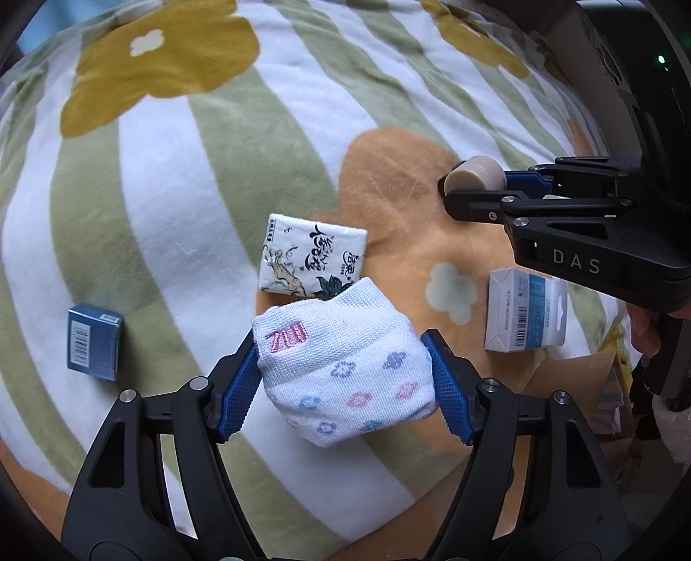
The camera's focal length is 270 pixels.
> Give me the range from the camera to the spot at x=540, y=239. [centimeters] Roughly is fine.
About 10 centimeters from the camera.
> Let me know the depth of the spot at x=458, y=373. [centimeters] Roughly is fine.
Around 8 centimeters.
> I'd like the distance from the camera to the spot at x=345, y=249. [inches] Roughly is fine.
Close to 6 inches.
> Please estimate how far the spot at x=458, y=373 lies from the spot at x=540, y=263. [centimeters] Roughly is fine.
~7 centimeters
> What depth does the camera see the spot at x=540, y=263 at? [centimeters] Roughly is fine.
It's 11 centimeters away.
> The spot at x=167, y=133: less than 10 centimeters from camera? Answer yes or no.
no
